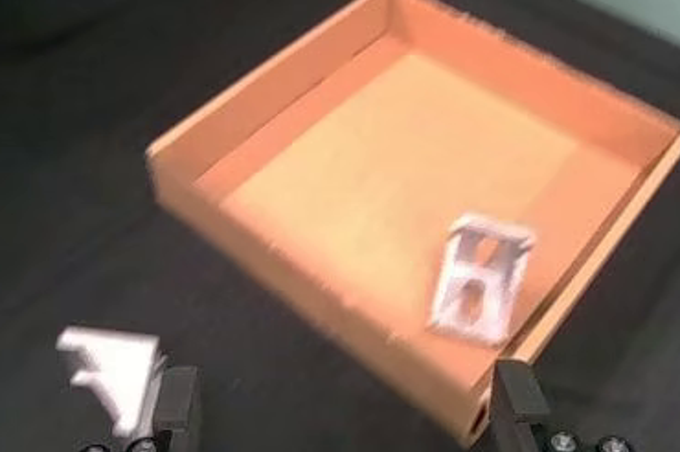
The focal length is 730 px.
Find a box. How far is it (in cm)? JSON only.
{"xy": [405, 116], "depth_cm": 43.6}
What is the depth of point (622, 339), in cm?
34.0
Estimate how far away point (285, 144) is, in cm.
41.8
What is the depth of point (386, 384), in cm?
32.2
